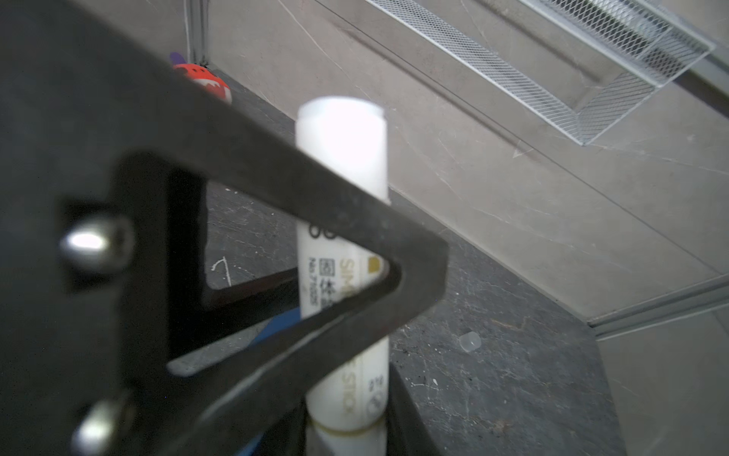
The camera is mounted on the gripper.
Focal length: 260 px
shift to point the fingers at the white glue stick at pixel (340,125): left by 0cm / up by 8cm
